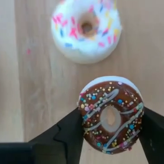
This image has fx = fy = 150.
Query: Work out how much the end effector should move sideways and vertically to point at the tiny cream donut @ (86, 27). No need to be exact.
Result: 0.02 metres left, 0.06 metres up
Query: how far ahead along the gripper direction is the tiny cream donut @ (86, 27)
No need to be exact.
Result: 0.01 metres
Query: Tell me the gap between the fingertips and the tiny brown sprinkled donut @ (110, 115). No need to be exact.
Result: 0.02 metres
